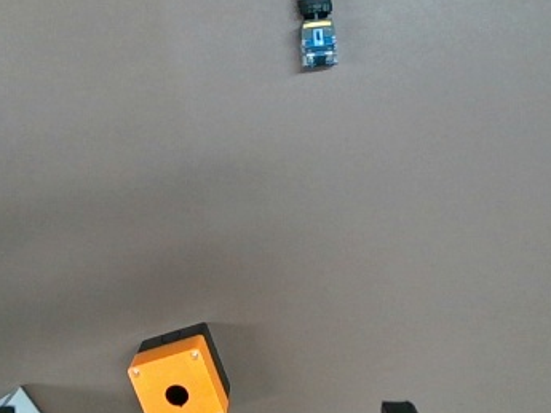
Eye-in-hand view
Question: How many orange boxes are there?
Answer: Just one.

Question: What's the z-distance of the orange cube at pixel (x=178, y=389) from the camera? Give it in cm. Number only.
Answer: 58

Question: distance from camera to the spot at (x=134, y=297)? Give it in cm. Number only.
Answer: 62

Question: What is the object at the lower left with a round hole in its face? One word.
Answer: Box

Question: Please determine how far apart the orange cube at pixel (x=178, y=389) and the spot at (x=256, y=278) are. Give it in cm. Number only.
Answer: 13

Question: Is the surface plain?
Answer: Yes, the surface is a plain greyish-brown.

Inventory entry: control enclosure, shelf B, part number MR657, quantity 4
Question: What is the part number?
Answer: The part number is MR657.

